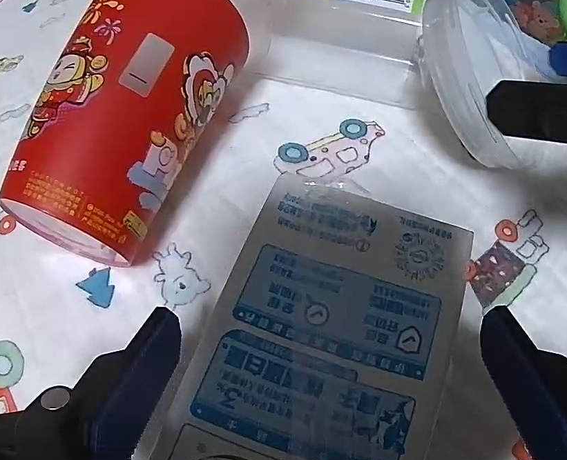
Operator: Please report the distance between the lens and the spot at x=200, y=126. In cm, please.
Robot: 15.9 centimeters
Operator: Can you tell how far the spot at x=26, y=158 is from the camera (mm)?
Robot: 117 millimeters
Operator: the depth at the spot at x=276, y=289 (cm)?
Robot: 11.3 centimeters
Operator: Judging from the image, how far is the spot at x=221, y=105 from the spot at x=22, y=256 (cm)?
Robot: 12.2 centimeters
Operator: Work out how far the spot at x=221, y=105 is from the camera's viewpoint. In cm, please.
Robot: 20.6 centimeters
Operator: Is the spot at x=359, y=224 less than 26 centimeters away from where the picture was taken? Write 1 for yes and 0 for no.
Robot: 1
